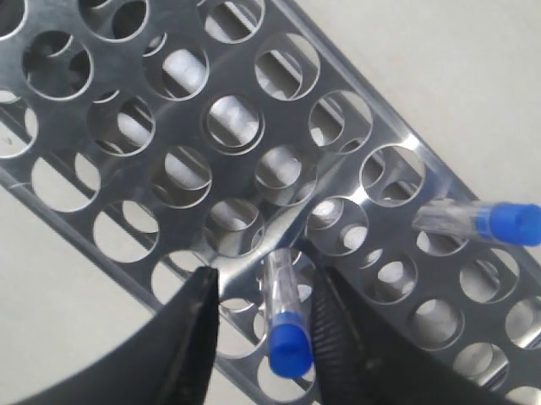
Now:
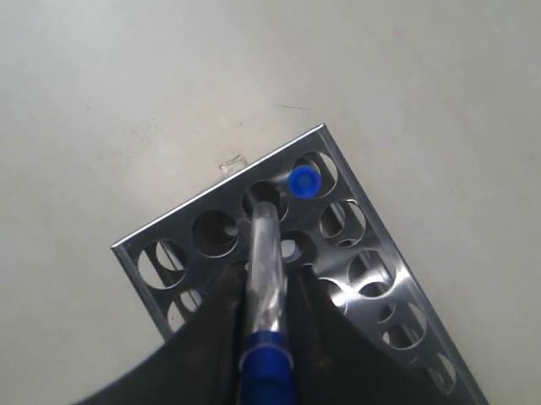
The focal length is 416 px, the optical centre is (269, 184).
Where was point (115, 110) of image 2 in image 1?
out of view
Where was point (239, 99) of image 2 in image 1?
out of view
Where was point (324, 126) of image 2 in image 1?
out of view
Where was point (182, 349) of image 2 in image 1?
on the gripper
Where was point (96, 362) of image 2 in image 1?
[0, 251]
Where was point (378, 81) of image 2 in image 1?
out of view
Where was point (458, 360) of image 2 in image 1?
[369, 92]
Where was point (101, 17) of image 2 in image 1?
out of view
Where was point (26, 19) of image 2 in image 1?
out of view
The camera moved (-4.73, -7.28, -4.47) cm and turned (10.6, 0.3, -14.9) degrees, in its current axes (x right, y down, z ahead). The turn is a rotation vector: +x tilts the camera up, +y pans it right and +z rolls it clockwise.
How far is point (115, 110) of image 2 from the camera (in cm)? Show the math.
Same point in image 1: out of view, so can't triangulate
Depth ≈ 26.7 cm
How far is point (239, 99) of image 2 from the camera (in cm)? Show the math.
Same point in image 1: out of view, so can't triangulate
Depth ≈ 27.1 cm
